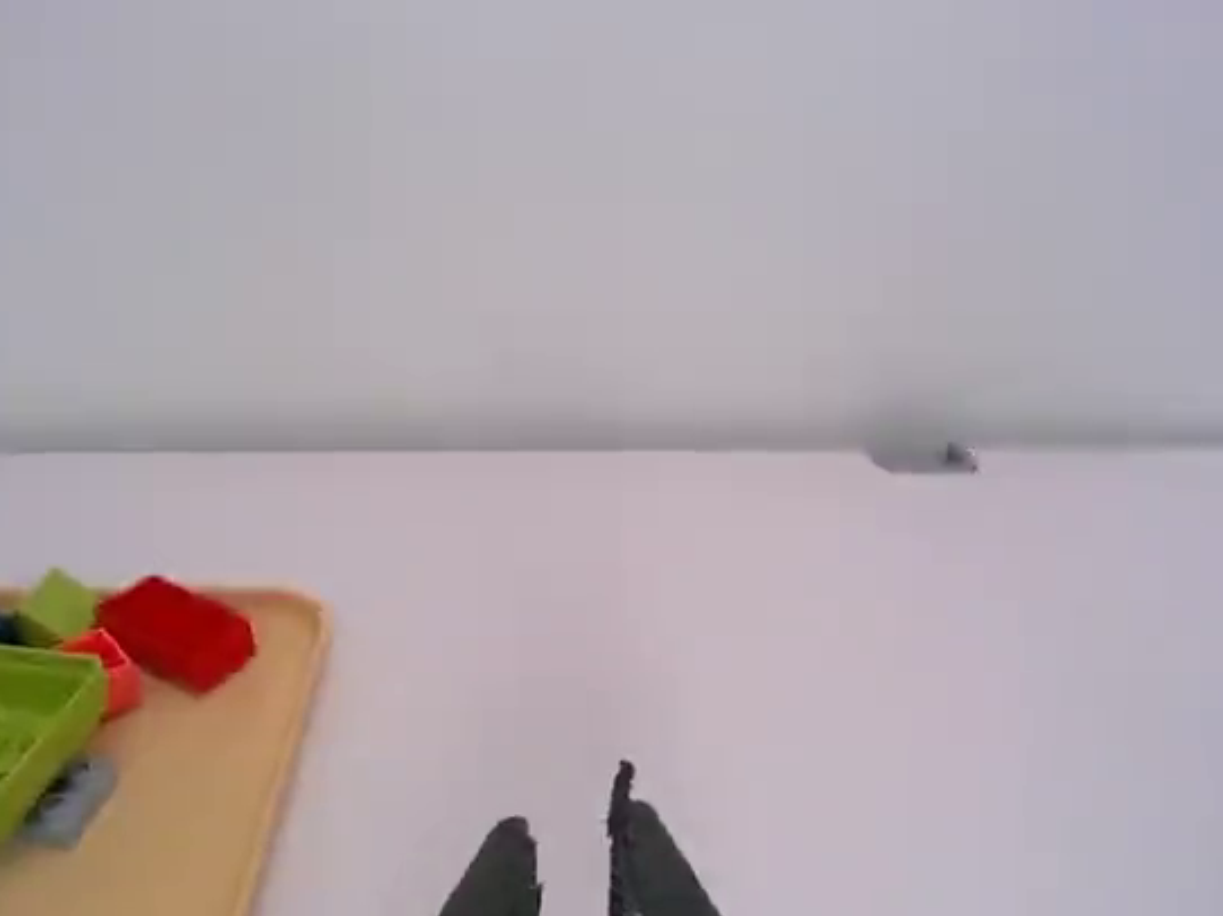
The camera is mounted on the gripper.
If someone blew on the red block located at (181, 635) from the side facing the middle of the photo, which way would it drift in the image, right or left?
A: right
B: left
B

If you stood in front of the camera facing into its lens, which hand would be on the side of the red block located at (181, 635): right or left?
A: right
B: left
A

